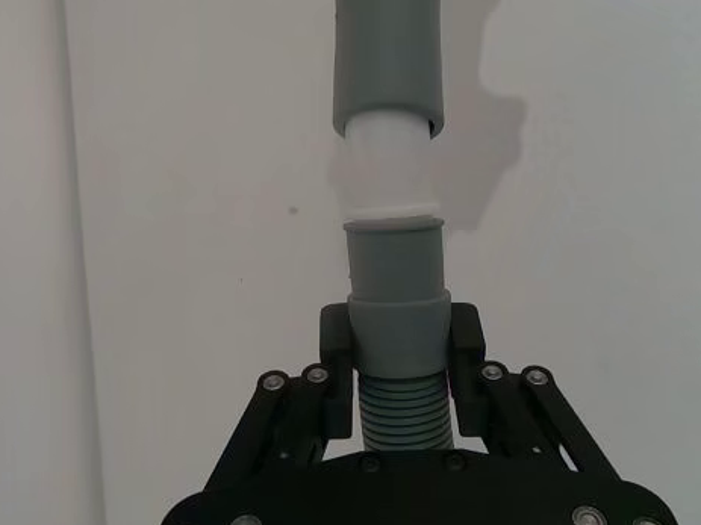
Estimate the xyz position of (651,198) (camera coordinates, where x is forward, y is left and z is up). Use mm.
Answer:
(249, -130, 27)

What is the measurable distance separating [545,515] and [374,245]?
2.94 inches

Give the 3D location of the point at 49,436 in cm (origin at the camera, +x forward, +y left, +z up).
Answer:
(33.2, 16.4, -9.5)

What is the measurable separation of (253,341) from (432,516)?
21.4 cm

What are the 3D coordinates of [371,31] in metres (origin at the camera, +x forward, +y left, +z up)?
(0.152, -0.006, 0.060)

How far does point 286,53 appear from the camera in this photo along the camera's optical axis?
1.136 ft

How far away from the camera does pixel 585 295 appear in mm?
248

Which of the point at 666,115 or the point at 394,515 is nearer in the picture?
the point at 394,515

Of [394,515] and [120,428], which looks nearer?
[394,515]

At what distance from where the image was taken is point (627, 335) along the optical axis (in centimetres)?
23.8

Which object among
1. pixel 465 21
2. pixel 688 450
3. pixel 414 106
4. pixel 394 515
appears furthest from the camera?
pixel 465 21

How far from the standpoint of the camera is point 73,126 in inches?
15.75

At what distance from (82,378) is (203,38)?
8.51 inches

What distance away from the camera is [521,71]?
0.932 feet

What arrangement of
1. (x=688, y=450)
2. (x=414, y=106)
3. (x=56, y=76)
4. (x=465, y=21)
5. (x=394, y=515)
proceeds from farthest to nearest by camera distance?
(x=56, y=76)
(x=465, y=21)
(x=688, y=450)
(x=414, y=106)
(x=394, y=515)

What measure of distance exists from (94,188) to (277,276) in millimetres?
146

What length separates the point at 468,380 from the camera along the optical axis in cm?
14.2

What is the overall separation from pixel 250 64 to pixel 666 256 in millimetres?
250

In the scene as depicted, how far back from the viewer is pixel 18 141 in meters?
0.411

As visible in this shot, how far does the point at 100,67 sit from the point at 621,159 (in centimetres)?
33.3

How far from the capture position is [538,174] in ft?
0.883

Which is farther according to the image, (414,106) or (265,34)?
(265,34)

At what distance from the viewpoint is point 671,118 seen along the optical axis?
0.253m
